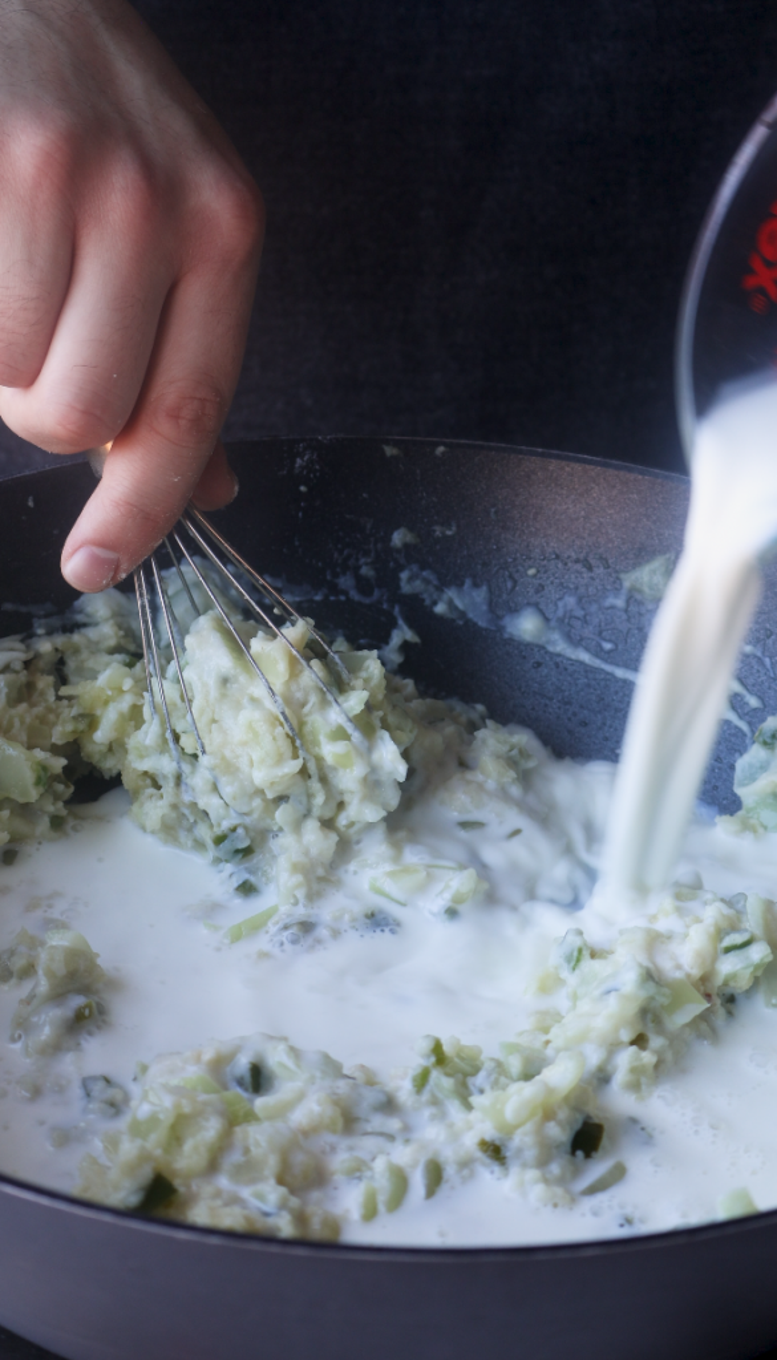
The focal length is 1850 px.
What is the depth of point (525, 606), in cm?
51.3
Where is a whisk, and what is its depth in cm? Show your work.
Position in the image: (263, 611)
Opposite edges: (152, 554), (367, 752)
Size in pixels = √((367 - 152)² + (752 - 554)²) = 292 px
Real size ≈ 7.5 cm
Distance from the camera = focal length · real size / size in pixels = 1850 · 7.5 / 292 = 47.5 cm
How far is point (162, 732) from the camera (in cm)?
47.2
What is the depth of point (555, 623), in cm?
51.2
